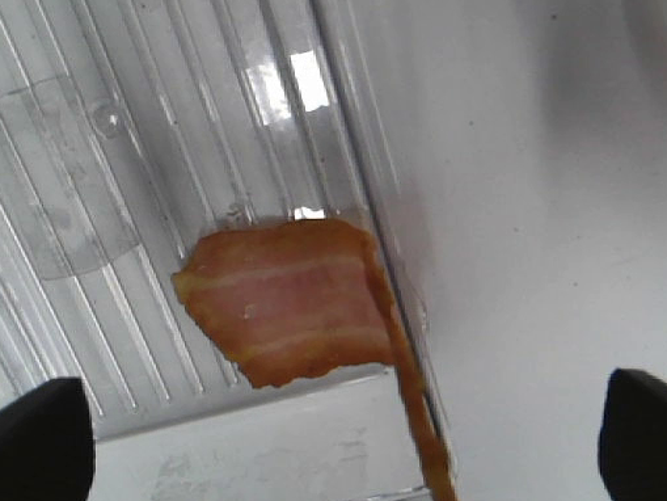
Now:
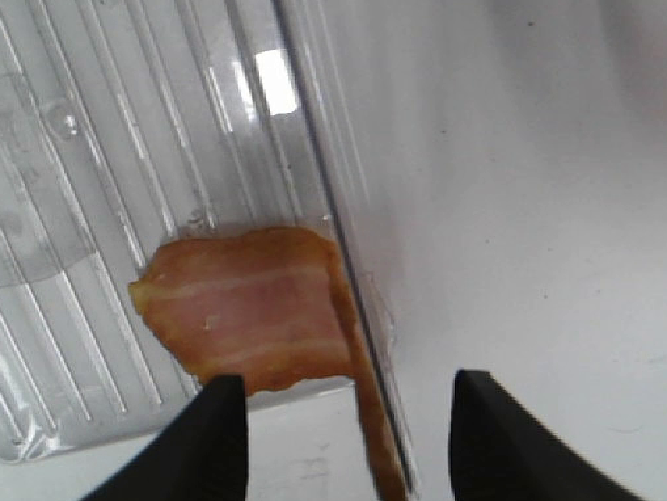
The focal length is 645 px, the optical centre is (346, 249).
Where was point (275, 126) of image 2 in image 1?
[309, 122]
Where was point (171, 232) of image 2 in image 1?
[210, 225]
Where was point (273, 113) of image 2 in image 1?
[306, 109]
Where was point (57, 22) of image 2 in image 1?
[101, 27]
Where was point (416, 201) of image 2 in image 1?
[445, 191]
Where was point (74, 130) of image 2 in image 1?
[118, 129]
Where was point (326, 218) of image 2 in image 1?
[358, 208]
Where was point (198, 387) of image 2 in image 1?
[238, 375]
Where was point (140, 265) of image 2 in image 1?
[182, 257]
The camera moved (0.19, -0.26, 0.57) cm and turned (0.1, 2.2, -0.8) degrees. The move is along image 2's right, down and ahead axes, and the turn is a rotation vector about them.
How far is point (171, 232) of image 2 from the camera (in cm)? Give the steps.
Match in image 1: (210, 225)
Lens distortion: small
Without the rotation = (210, 225) rotated by (-0.1, -2.2, 0.8) degrees = (184, 224)
Shift in x = 184 - 171 = 13 px
Pixels from centre = 184 - 346 = -162 px
Depth = (focal length * move right - pixels from centre * move ahead) / shift = (645 * 0.19 - (-162) * 0.57) / 13 = (122.55 - (-92.34)) / 13 = 214.89 / 13 = 16.5 cm
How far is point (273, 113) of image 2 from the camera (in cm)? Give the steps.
Match in image 1: (306, 109)
Lens distortion: small
Without the rotation = (306, 109) rotated by (-0.1, -2.2, 0.8) degrees = (283, 109)
Shift in x = 283 - 273 = 10 px
Pixels from centre = 283 - 346 = -63 px
Depth = (focal length * move right - pixels from centre * move ahead) / shift = (645 * 0.19 - (-63) * 0.57) / 10 = (122.55 - (-35.91)) / 10 = 158.46 / 10 = 15.8 cm
